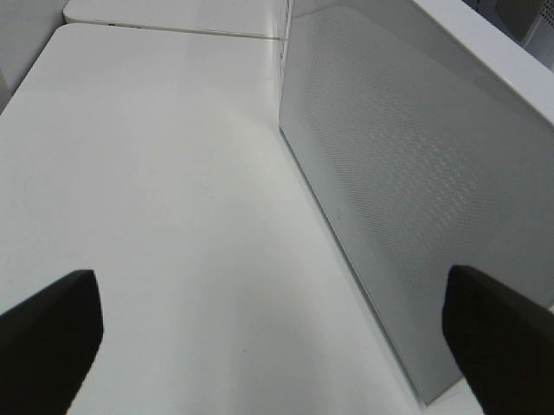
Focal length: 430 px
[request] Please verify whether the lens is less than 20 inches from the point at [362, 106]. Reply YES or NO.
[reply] YES
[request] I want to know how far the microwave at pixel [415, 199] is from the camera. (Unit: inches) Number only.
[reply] 11.7
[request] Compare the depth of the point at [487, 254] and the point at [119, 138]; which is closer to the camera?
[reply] point at [487, 254]
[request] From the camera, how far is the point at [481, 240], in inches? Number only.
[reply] 9.7
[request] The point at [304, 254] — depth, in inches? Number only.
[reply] 16.7
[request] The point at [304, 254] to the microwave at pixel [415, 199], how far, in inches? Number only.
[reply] 6.1
